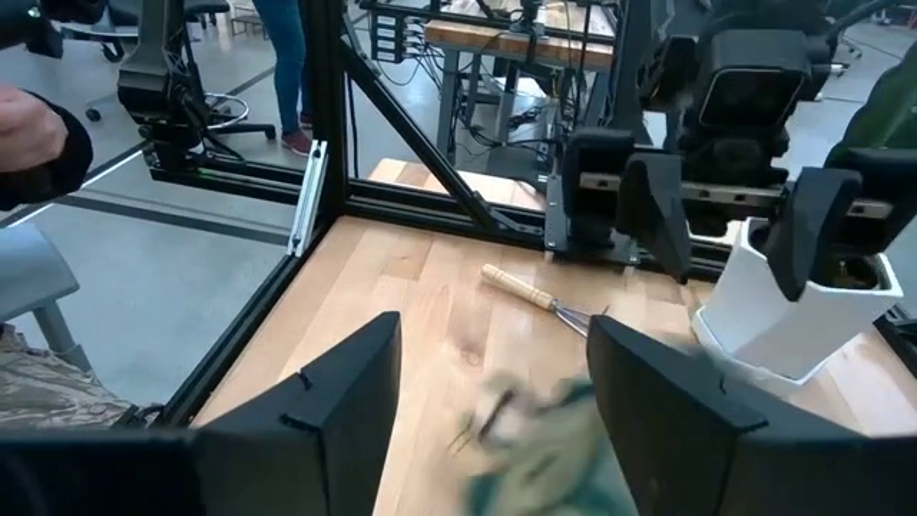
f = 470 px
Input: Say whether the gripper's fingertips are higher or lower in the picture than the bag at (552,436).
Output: higher
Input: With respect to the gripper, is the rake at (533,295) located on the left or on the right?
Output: right
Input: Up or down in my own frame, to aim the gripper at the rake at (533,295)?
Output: down
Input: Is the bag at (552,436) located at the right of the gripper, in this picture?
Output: yep
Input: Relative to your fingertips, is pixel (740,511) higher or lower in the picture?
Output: lower
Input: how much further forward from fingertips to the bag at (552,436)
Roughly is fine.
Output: ~9 inches
